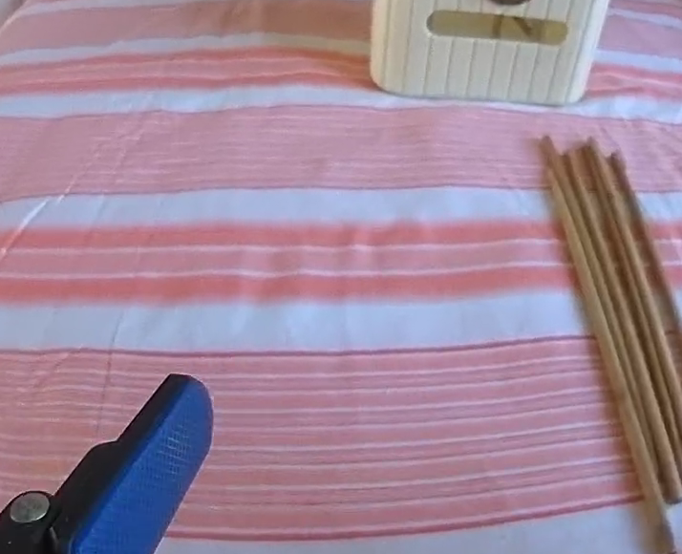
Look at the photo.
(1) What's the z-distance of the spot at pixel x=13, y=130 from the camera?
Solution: about 360 mm
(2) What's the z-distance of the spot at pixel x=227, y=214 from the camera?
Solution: about 308 mm
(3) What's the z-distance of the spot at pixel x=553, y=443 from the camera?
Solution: about 218 mm
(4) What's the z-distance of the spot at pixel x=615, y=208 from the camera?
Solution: about 309 mm
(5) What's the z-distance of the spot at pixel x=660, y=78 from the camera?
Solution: about 428 mm
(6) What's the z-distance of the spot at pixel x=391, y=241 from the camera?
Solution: about 297 mm
